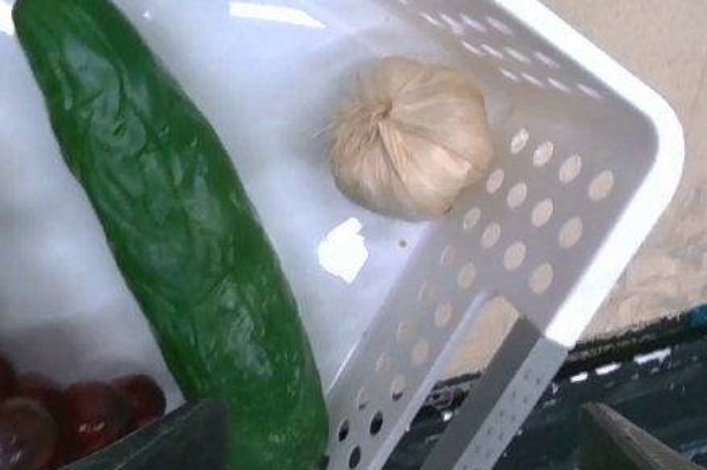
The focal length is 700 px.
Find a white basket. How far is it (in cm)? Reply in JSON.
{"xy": [584, 230], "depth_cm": 18.5}
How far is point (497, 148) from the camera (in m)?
0.24
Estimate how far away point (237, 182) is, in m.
0.20
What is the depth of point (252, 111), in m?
0.22
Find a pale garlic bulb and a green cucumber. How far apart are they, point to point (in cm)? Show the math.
Pale garlic bulb: pixel (409, 136), depth ≈ 19.4 cm
Green cucumber: pixel (177, 230), depth ≈ 18.4 cm
Gap across the image ≈ 6.7 cm
Depth gap = 19.4 - 18.4 = 1.0 cm
Distance = √(gap across the image² + depth gap²) = √(6.7² + 1.0²) = 6.8 cm
